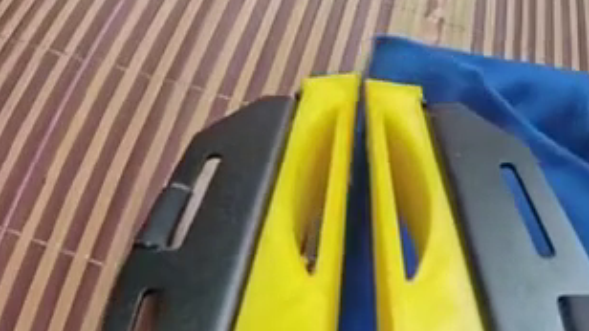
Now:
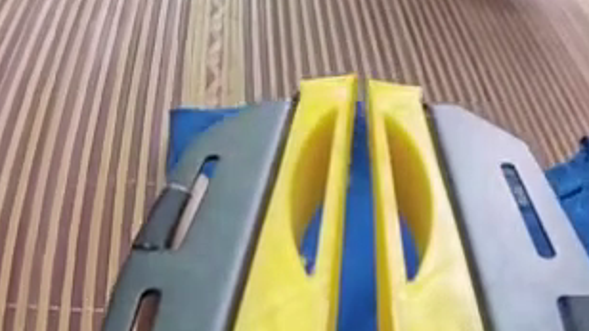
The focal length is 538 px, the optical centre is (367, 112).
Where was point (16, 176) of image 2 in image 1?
[147, 73]
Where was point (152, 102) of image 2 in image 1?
[353, 6]
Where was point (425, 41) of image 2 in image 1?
out of view
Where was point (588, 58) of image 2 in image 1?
out of view
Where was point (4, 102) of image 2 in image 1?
out of view
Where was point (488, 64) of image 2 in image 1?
out of view
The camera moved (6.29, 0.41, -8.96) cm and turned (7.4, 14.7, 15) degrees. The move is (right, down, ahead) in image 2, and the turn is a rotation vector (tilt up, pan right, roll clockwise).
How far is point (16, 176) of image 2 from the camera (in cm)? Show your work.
Match in image 1: (147, 73)
Lens distortion: too large to triangulate
Depth by eye ≈ 28.4 cm
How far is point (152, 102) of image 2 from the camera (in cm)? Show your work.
Match in image 1: (353, 6)
Lens distortion: too large to triangulate
Depth by eye ≈ 35.3 cm
